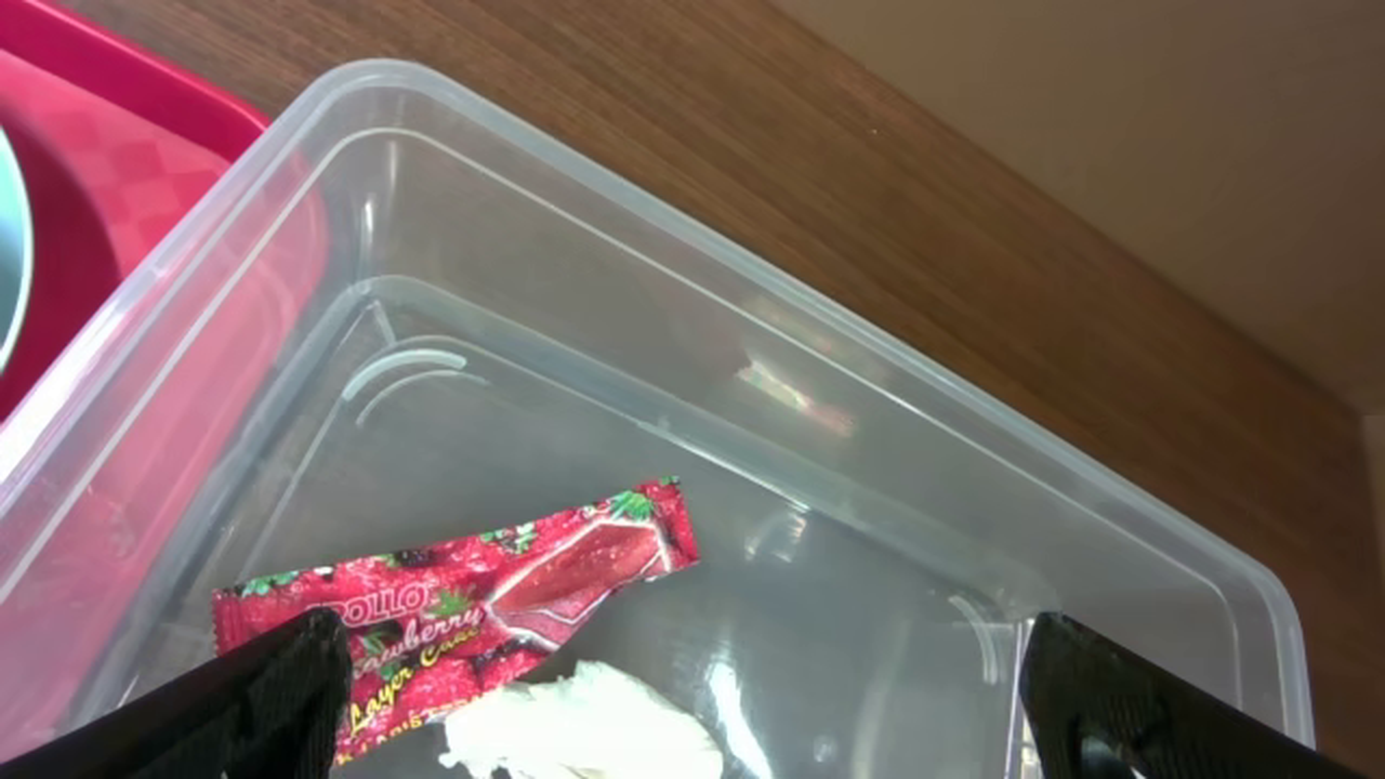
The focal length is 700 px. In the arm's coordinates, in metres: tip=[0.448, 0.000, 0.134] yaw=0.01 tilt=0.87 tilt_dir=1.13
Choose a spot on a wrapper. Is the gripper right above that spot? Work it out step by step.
Wrapper: pixel (468, 574)
Spot straight below the gripper: (495, 632)
Error right in the image ≈ -0.008 m
Error up in the image ≈ 0.016 m
Image right, in the arm's axes = (cos(yaw), sin(yaw)) = (cos(0.01), sin(0.01)) = (1.000, 0.010)
Image up, in the arm's axes = (-sin(yaw), cos(yaw)) = (-0.010, 1.000)
Move = error right × image right + error up × image up = -0.008 × (1.000, 0.010) + 0.016 × (-0.010, 1.000) = (-0.008, 0.016) m
Target = tip + move = (0.448, 0.000) + (-0.008, 0.016) = (0.440, 0.016) m
Distance to move = √((-0.008)² + 0.016²) = 0.018 m
Lined up (within 0.02 m)? 0.018 < 0.02, so yes
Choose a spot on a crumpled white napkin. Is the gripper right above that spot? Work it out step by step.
Crumpled white napkin: pixel (576, 725)
Spot straight below the gripper: (495, 632)
Error right in the image ≈ 0.024 m
Error up in the image ≈ -0.024 m
Image right, in the arm's axes = (cos(yaw), sin(yaw)) = (cos(0.01), sin(0.01)) = (1.000, 0.010)
Image up, in the arm's axes = (-sin(yaw), cos(yaw)) = (-0.010, 1.000)
Move = error right × image right + error up × image up = 0.024 × (1.000, 0.010) + (-0.024) × (-0.010, 1.000) = (0.024, -0.024) m
Target = tip + move = (0.448, 0.000) + (0.024, -0.024) = (0.472, -0.024) m
Distance to move = √(0.024² + (-0.024)²) = 0.034 m
Lined up (within 0.02 m)? 0.034 ≥ 0.02, so no
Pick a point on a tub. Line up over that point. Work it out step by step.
Tub: pixel (868, 371)
Spot straight below the gripper: (495, 632)
Error right in the image ≈ 0.078 m
Error up in the image ≈ 0.067 m
Image right, in the arm's axes = (cos(yaw), sin(yaw)) = (cos(0.01), sin(0.01)) = (1.000, 0.010)
Image up, in the arm's axes = (-sin(yaw), cos(yaw)) = (-0.010, 1.000)
Move = error right × image right + error up × image up = 0.078 × (1.000, 0.010) + 0.067 × (-0.010, 1.000) = (0.077, 0.068) m
Target = tip + move = (0.448, 0.000) + (0.077, 0.068) = (0.525, 0.068) m
Distance to move = √(0.077² + 0.068²) = 0.103 m
Lined up before moving (within 0.02 m)? 0.103 ≥ 0.02, so no
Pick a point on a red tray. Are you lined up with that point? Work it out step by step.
Red tray: pixel (130, 150)
Spot straight below the gripper: (495, 632)
Error right in the image ≈ -0.116 m
Error up in the image ≈ 0.134 m
Image right, in the arm's axes = (cos(yaw), sin(yaw)) = (cos(0.01), sin(0.01)) = (1.000, 0.010)
Image up, in the arm's axes = (-sin(yaw), cos(yaw)) = (-0.010, 1.000)
Move = error right × image right + error up × image up = -0.116 × (1.000, 0.010) + 0.134 × (-0.010, 1.000) = (-0.117, 0.133) m
Target = tip + move = (0.448, 0.000) + (-0.117, 0.133) = (0.331, 0.133) m
Distance to move = √((-0.117)² + 0.133²) = 0.177 m
Lined up (within 0.02 m)? 0.177 ≥ 0.02, so no
